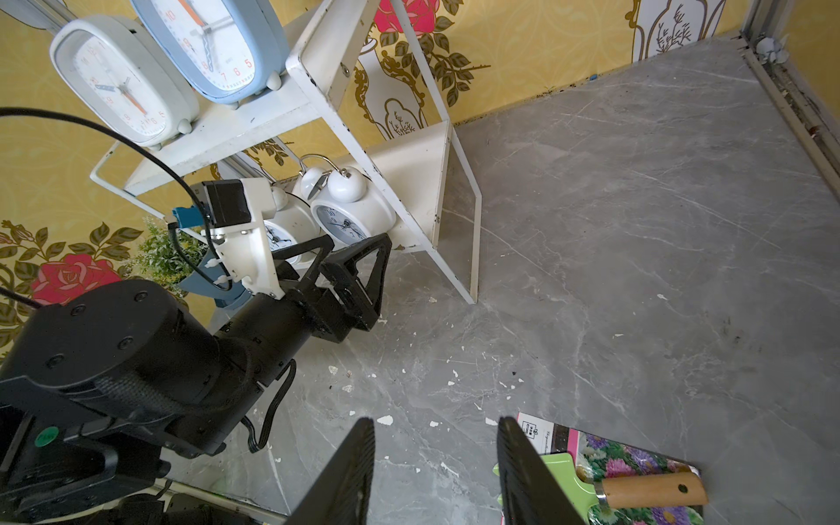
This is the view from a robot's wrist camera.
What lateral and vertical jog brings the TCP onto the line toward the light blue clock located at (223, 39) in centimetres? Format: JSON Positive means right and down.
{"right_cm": -15.8, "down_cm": -13.1}

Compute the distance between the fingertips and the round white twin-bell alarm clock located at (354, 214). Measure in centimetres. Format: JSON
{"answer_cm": 23.9}

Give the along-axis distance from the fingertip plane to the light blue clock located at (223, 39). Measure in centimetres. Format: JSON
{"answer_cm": 20.6}

